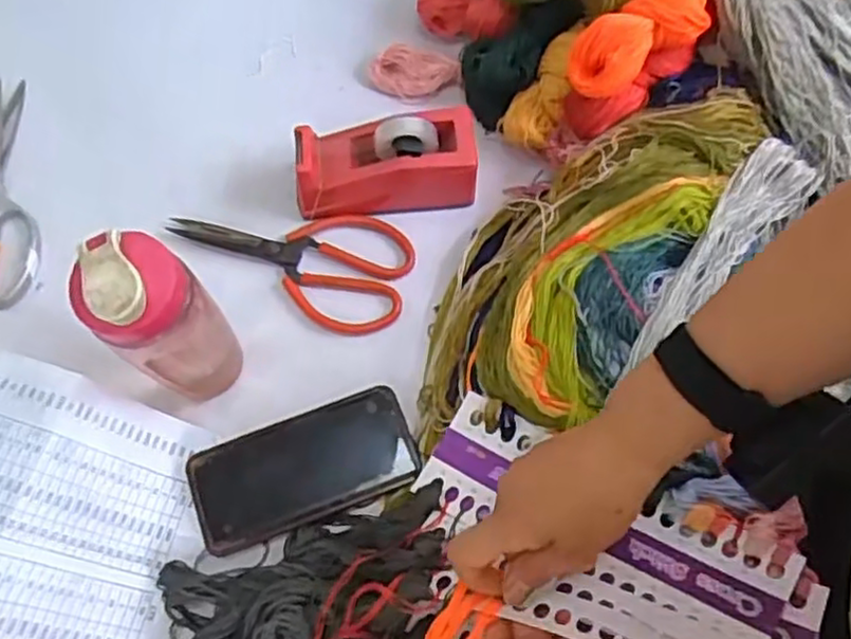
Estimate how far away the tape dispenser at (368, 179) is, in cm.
61.9
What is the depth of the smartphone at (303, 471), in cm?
56.1
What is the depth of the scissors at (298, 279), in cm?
62.6
